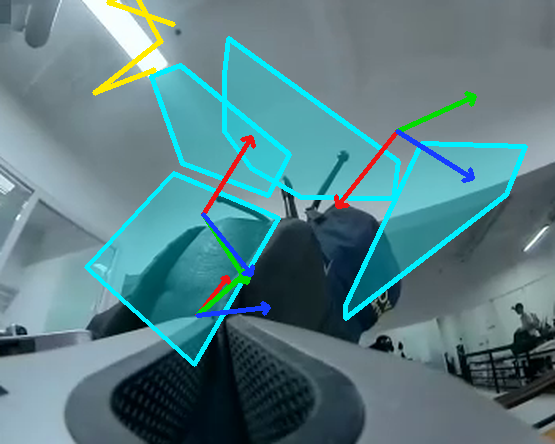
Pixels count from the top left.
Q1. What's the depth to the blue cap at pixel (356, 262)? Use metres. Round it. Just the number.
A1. 0.3

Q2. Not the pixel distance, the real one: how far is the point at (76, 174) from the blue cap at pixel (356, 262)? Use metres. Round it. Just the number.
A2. 2.3

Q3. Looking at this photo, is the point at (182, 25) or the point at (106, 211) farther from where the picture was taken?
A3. point at (106, 211)

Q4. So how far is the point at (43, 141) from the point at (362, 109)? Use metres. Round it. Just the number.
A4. 3.0

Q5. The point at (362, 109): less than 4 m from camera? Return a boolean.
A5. true

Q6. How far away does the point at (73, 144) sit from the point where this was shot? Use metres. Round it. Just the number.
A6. 1.6

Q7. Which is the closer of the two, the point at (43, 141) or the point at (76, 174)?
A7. point at (43, 141)

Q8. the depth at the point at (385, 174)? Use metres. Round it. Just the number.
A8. 1.8

